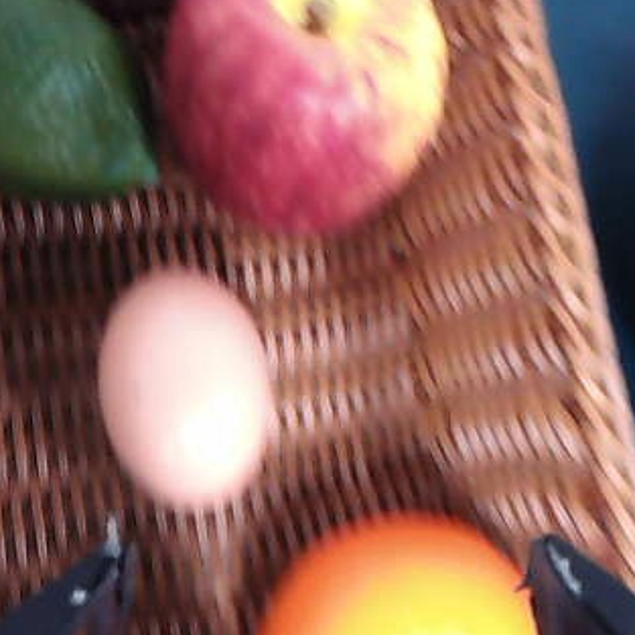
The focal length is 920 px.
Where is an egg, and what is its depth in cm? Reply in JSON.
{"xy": [185, 396], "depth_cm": 22.2}
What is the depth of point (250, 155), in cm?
21.7
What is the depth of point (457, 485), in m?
0.269
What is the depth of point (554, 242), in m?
0.237
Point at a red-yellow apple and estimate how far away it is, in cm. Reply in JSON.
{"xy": [307, 41], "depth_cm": 20.9}
